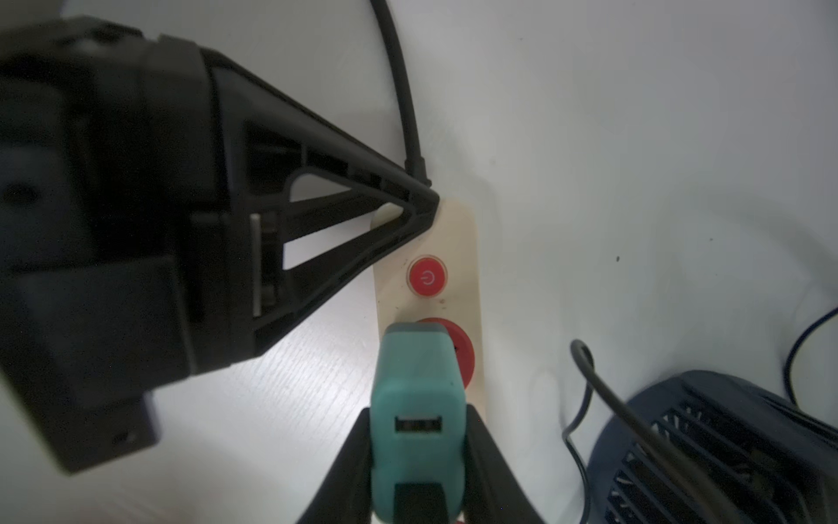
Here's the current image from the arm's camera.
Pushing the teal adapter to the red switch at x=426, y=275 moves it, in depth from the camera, farther
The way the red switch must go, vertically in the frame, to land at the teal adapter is down.
